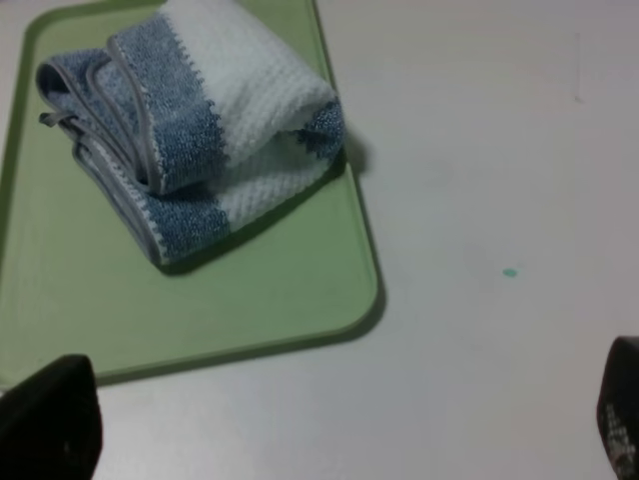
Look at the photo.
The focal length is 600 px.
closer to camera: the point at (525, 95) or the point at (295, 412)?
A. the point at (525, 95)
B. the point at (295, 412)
B. the point at (295, 412)

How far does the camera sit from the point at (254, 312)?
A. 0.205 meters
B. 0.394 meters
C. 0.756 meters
B. 0.394 meters

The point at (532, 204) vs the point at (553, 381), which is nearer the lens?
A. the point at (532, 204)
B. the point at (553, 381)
B. the point at (553, 381)

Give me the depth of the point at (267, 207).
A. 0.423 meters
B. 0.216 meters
A. 0.423 meters

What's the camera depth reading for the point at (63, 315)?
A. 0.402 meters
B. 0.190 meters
A. 0.402 meters

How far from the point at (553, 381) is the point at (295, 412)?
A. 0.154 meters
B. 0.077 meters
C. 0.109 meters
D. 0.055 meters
A. 0.154 meters

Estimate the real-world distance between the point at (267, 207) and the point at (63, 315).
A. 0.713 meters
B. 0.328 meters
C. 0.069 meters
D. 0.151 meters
D. 0.151 meters

